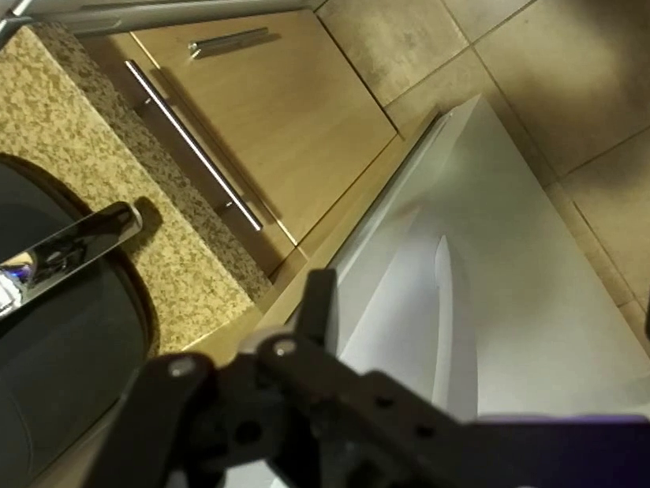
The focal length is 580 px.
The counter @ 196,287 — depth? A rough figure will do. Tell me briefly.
Roughly 22 inches from the viewpoint.
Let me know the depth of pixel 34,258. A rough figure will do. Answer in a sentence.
I'd estimate 17 inches.
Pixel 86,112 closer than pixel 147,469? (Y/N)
N
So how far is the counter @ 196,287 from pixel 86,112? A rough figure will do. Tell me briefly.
7 inches
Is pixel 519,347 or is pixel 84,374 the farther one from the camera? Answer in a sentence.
Pixel 519,347 is the more distant one.
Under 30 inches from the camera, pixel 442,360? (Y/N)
Y
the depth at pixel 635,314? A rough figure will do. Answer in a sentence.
I'd say 49 inches.
